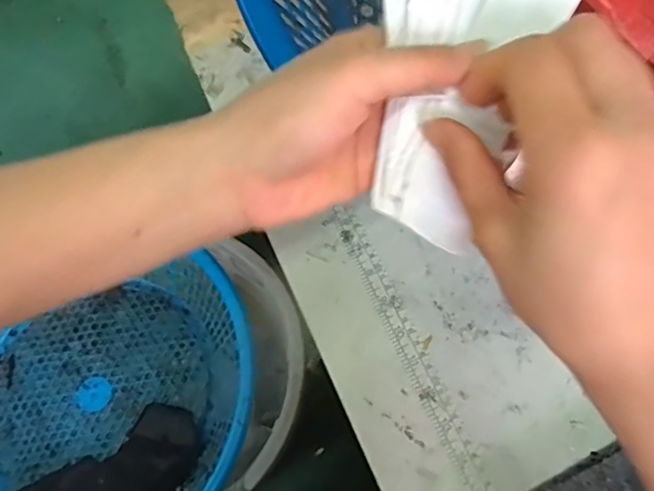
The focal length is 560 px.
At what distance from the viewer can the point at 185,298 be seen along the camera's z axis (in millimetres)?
955

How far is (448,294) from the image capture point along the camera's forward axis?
0.440 m

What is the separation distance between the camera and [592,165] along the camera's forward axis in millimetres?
173

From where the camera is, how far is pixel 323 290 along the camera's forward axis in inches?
17.77

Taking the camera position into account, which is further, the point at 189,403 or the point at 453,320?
the point at 189,403

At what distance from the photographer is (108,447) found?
881mm

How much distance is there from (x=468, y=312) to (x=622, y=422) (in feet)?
0.796

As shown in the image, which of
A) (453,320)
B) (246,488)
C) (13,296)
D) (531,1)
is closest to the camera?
(531,1)

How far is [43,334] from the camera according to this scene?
95.5 cm

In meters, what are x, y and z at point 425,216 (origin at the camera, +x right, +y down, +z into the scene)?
(0.045, -0.013, 0.251)

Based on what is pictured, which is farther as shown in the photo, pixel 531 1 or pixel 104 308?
pixel 104 308

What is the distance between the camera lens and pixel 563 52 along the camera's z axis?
0.623 ft

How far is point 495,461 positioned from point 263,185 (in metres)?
0.281

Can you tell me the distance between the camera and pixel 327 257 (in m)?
0.461

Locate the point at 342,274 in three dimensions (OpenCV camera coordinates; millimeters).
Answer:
(14, 24, 455)

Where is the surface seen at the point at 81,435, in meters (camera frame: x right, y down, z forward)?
(-0.377, 0.292, 0.891)

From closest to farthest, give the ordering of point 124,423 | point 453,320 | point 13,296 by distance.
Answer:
point 13,296 < point 453,320 < point 124,423

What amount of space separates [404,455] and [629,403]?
239mm

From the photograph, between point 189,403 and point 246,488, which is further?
point 189,403

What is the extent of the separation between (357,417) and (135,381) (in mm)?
603

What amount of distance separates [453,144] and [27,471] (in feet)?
2.991

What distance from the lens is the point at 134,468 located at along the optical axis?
2.686 ft

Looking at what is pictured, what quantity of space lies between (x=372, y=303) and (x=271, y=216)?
210 mm
